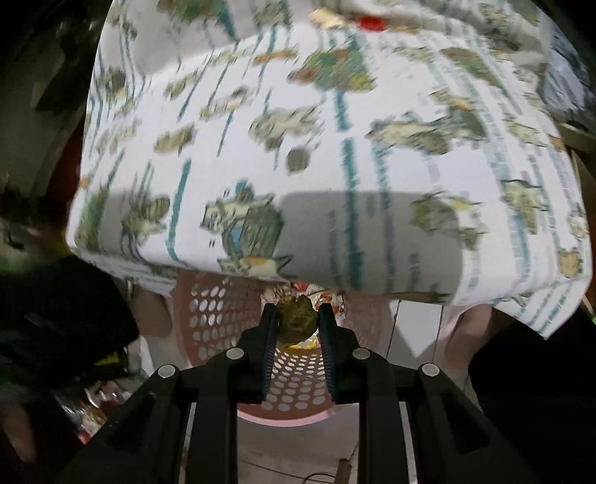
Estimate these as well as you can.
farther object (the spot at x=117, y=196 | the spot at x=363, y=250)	the spot at x=117, y=196
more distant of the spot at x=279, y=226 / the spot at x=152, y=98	the spot at x=152, y=98
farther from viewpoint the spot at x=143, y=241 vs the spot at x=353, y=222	the spot at x=143, y=241
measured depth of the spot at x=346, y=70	13.6cm
